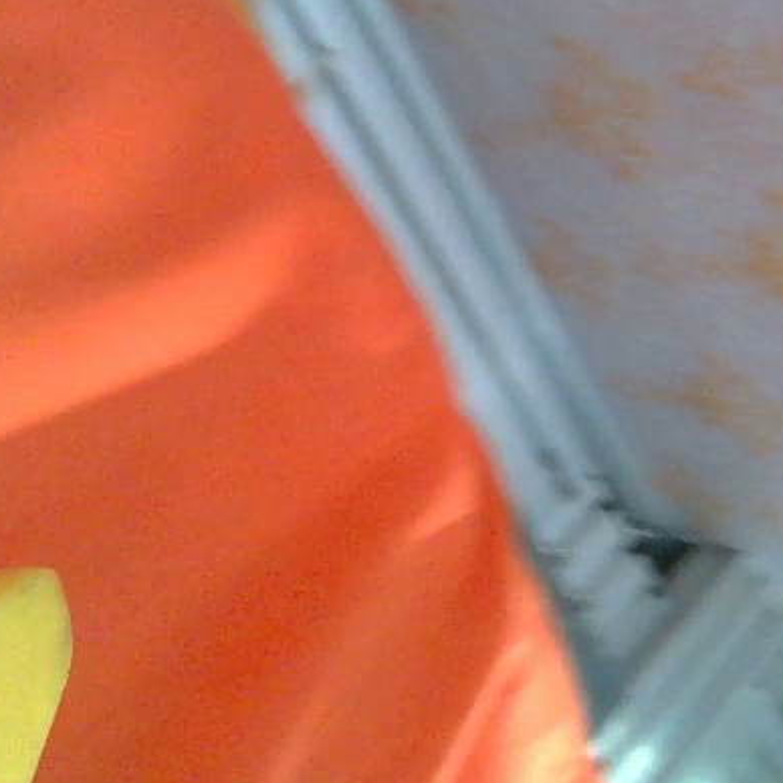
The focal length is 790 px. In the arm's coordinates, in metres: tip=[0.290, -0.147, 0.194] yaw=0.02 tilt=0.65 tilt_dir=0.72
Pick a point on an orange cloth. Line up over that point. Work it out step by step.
Orange cloth: at (124, 350)
Where the gripper would land: (250, 450)
Error right in the picture ~ -0.027 m
Error up in the picture ~ 0.024 m
Picture right, in the arm's axes = (cos(yaw), sin(yaw)) = (cos(0.02), sin(0.02)) = (1.000, 0.020)
Picture up, in the arm's axes = (-sin(yaw), cos(yaw)) = (-0.020, 1.000)
Move = error right * picture right + error up * picture up = -0.027 * (1.000, 0.020) + 0.024 * (-0.020, 1.000) = (-0.027, 0.023) m
Goal = tip + move = (0.290, -0.147) + (-0.027, 0.023) = (0.263, -0.124) m
Length of the move = sqrt((-0.027)**2 + 0.023**2) = 0.035 m
Already lined up (within 0.02 m)? 0.035 >= 0.02, so no
